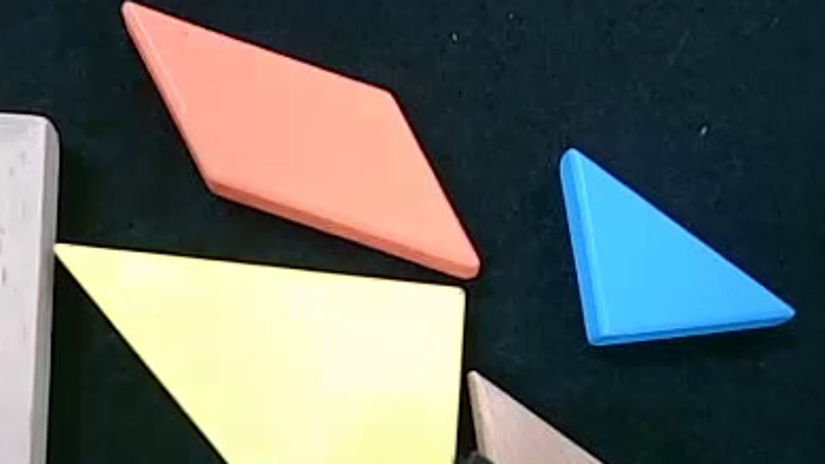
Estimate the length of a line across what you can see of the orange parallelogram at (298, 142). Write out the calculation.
Physical size ≈ 2.8 cm
Edge pixels: (273, 215), (325, 67)
Apparent size = √((325 − 273)² + (215 − 67)²) = 157 px
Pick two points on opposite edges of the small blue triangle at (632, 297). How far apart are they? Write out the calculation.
Physical size ≈ 2.5 cm
Edge pixels: (599, 344), (683, 228)
Apparent size = √((683 − 599)² + (344 − 228)²) = 143 px
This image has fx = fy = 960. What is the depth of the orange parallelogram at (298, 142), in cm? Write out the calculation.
Distance = focal length × physical size ÷ apparent size = 960 × 2.8 ÷ 157 = 17.1 cm
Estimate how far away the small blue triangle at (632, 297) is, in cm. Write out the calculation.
Distance = focal length × physical size ÷ apparent size = 960 × 2.5 ÷ 143 = 16.8 cm
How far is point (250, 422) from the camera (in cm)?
15.9
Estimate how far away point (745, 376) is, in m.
0.171
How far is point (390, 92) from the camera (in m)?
0.175
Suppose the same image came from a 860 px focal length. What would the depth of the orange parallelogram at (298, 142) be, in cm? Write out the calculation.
Distance = focal length × physical size ÷ apparent size = 860 × 2.8 ÷ 157 = 15.3 cm
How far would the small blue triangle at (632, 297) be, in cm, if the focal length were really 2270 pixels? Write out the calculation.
Distance = focal length × physical size ÷ apparent size = 2270 × 2.5 ÷ 143 = 39.7 cm
